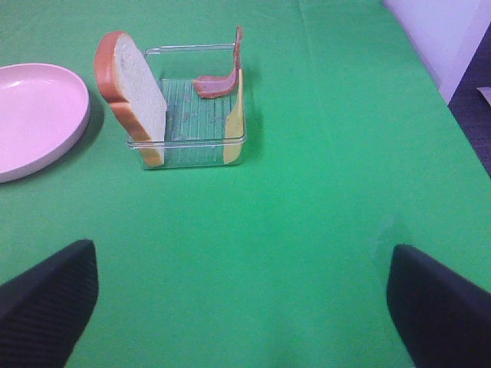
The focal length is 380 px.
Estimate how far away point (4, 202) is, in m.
0.43
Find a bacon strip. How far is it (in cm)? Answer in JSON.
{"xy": [210, 86], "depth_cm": 54.0}
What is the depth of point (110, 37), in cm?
39.4
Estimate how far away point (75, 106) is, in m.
0.51
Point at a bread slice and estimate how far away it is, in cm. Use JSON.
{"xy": [125, 80], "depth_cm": 39.0}
